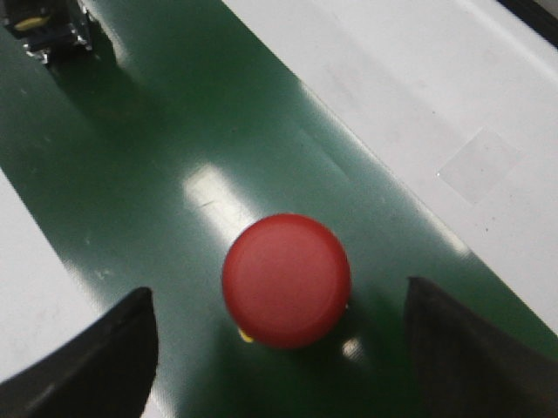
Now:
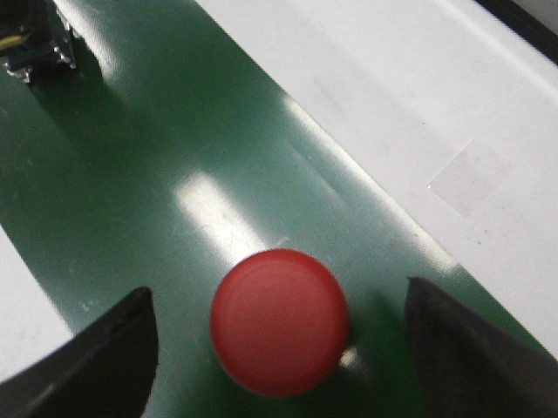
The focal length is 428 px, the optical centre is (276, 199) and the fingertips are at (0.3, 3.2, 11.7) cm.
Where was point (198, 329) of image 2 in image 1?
[207, 296]
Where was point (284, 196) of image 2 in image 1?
[291, 173]
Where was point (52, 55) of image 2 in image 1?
[70, 37]
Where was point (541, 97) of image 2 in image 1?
[550, 88]
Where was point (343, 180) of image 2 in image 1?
[350, 160]
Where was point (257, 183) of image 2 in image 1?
[265, 160]
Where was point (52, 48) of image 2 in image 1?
[70, 30]
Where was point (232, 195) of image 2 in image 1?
[240, 172]
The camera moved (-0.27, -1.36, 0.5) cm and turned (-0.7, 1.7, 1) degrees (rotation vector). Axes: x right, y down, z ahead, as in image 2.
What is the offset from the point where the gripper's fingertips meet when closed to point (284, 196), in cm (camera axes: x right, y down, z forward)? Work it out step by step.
Same point in image 1: (291, 173)
Lens distortion: small
With the camera's turn undone = (291, 173) rotated by (0.7, -1.7, -1) degrees = (278, 168)
Shift in y = 168 - 196 = -28 px
Pixels from centre = 168 - 199 = -31 px
Depth = (focal length × move down - pixels from centre × move ahead) / shift = (428 × (-1.36) - (-31) × 0.5) / (-28) = (-582.08 - (-15.5)) / (-28) = -566.58 / (-28) = 20.2 cm
Right of the camera = (x - centre x) × depth / focal length = (284 - 276) × 20.2 / 428 = 0.4 cm
Down from the camera = (y - centre y) × depth / focal length = (196 - 199) × 20.2 / 428 = -0.1 cm
Offset = (right, down, depth) - fingertips = (0.4, -0.1, 20.2) - (0.3, 3.2, 11.7) = (0.1, -3.3, 8.5) cm
Is that point where the fingertips would close? no
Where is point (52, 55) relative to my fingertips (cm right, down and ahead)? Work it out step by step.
Same point in image 1: (70, 37)
Lens distortion: small
With the camera's turn undone = (70, 37) rotated by (0.7, -1.7, -1) degrees = (50, 32)
Shift in y = 32 - 55 = -23 px
Pixels from centre = 32 - 199 = -167 px
Depth = (focal length × move down - pixels from centre × move ahead) / shift = (428 × (-1.36) - (-167) × 0.5) / (-23) = (-582.08 - (-83.5)) / (-23) = -498.58 / (-23) = 21.7 cm
Right of the camera ≈ -11.2 cm
Down from the camera ≈ -7.2 cm
Offset = (right, down, depth) - fingertips = (-11.2, -7.2, 21.7) - (0.3, 3.2, 11.7) = (-11.5, -10.4, 10.0) cm
Is that point where the fingertips would close? no
